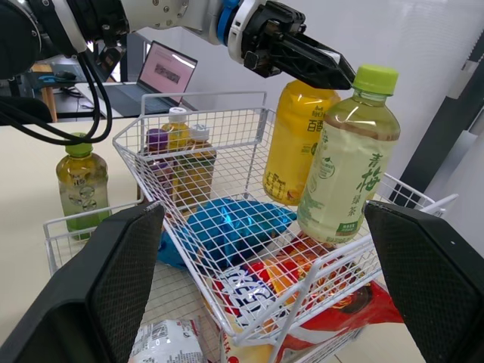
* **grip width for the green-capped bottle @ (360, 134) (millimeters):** 59
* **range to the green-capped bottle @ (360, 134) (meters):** 0.223
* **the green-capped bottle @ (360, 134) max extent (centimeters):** 16.1
